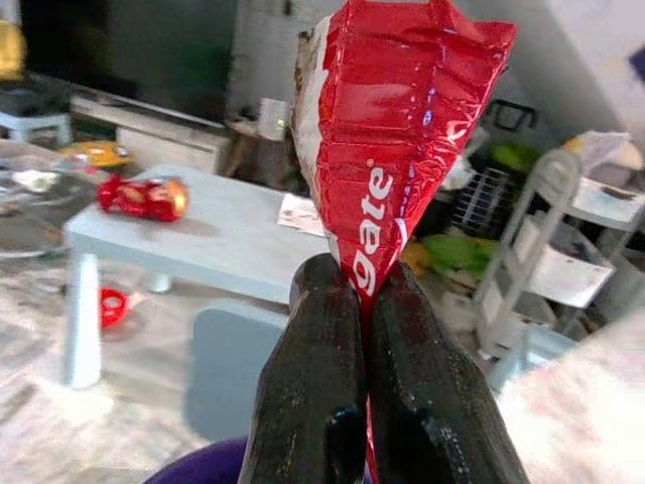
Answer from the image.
z offset the spot at pixel 141,228 from the red Colgate wrapper located at 388,132: 84 centimeters
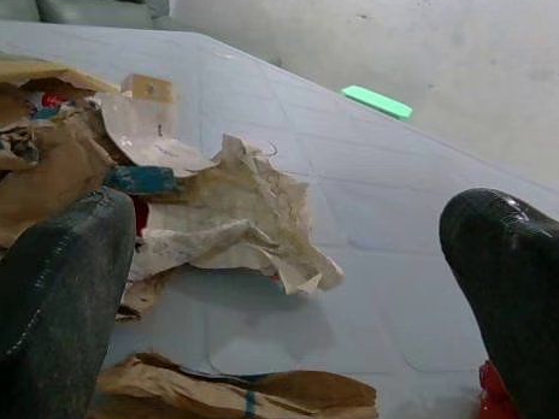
z offset the spot at pixel 302,234 from the spot at pixel 476,259: 17 centimeters
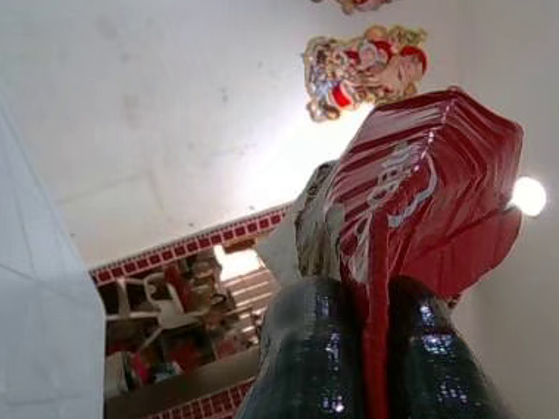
z offset the spot at pixel 18,278 from the red packet located at 425,191: 35 centimeters
